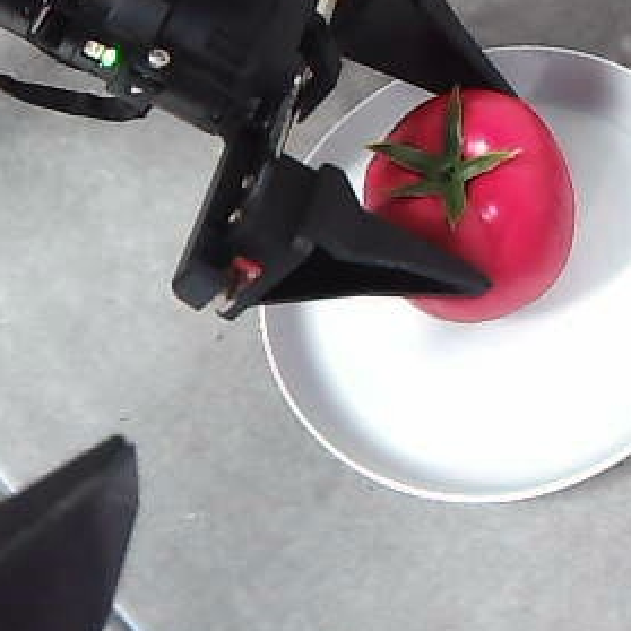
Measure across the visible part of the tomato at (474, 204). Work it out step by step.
Real size ≈ 7.7 cm
Opposite edges: (425, 102), (524, 305)
Size in the image = sqrt((524 - 425)^2 + (305 - 102)^2) = 226 px
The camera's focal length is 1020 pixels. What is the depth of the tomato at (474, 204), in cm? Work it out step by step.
Distance from the camera = focal length * real size / size in the image = 1020 * 7.7 / 226 = 34.8 cm
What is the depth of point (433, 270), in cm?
31.3
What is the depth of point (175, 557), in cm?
38.5
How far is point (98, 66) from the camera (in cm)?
27.3
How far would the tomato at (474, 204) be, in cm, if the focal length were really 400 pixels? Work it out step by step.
Distance from the camera = focal length * real size / size in the image = 400 * 7.7 / 226 = 13.6 cm
